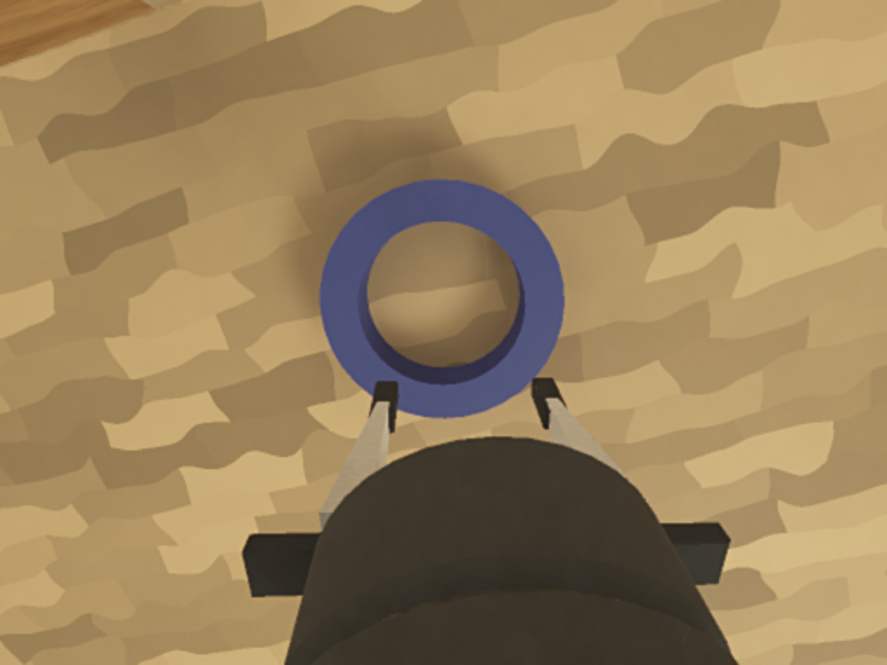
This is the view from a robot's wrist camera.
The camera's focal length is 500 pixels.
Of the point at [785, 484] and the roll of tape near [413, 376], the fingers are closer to the roll of tape near [413, 376].
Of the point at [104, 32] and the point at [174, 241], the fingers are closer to the point at [174, 241].
